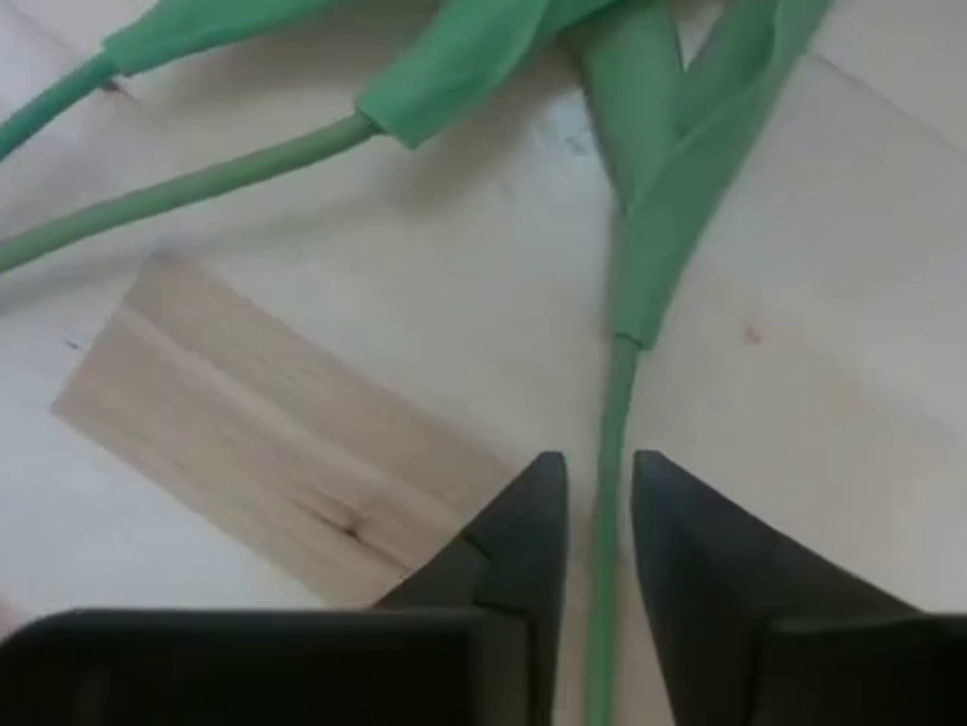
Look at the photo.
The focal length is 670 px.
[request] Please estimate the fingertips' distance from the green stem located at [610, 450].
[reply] Approximately 1.1 cm.
